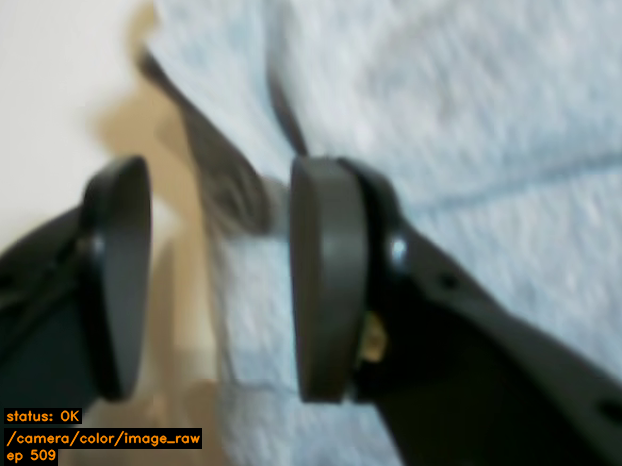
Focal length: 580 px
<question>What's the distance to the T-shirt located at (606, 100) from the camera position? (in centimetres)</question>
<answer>Approximately 12.6 centimeters.</answer>
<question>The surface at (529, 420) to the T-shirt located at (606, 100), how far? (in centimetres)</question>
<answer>8.4 centimeters</answer>
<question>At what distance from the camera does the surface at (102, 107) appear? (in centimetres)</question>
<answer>That's 18.1 centimeters.</answer>
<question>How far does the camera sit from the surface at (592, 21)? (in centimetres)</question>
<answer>12.5 centimeters.</answer>
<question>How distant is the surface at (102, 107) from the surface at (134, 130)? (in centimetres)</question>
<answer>approx 1.5 centimeters</answer>
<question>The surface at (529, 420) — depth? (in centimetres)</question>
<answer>6.8 centimeters from the camera.</answer>
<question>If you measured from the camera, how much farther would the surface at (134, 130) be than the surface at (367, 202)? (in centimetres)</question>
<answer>Estimated 8.3 centimeters.</answer>
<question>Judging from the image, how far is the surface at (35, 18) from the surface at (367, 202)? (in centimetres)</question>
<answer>Estimated: 15.3 centimeters.</answer>
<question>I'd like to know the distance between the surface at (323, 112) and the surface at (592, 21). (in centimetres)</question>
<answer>It's about 5.7 centimeters.</answer>
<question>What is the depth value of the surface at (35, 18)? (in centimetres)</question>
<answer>Maybe 18.6 centimeters.</answer>
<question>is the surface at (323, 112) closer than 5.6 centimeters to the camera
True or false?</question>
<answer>False.</answer>
